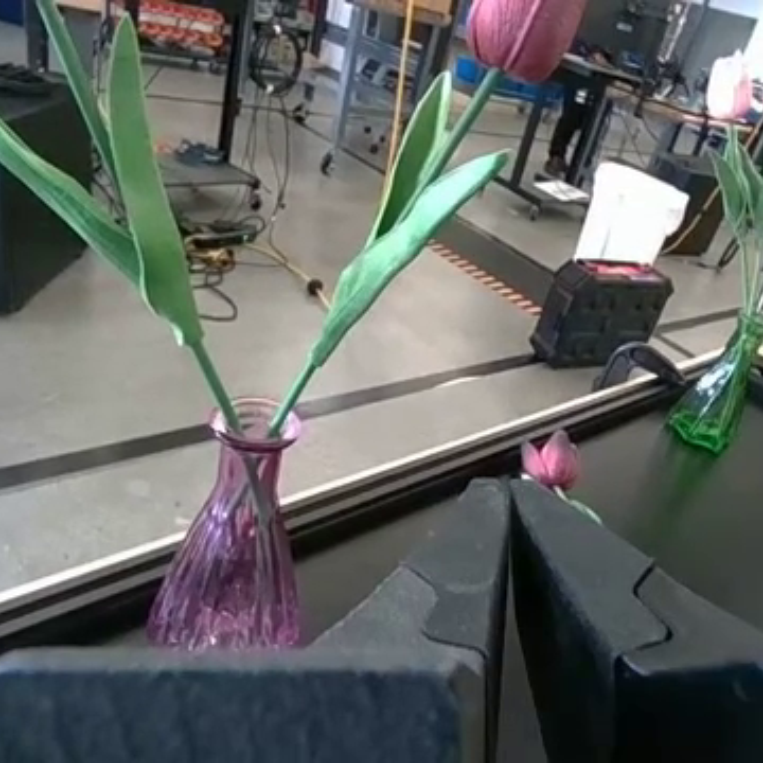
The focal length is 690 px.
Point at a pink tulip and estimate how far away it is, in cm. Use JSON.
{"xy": [533, 43], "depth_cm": 19.9}
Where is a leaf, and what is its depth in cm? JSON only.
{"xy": [367, 276], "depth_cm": 23.3}
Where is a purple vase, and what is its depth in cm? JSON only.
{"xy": [225, 605], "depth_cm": 29.1}
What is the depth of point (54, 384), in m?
1.800
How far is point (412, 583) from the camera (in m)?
0.069
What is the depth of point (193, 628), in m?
0.293
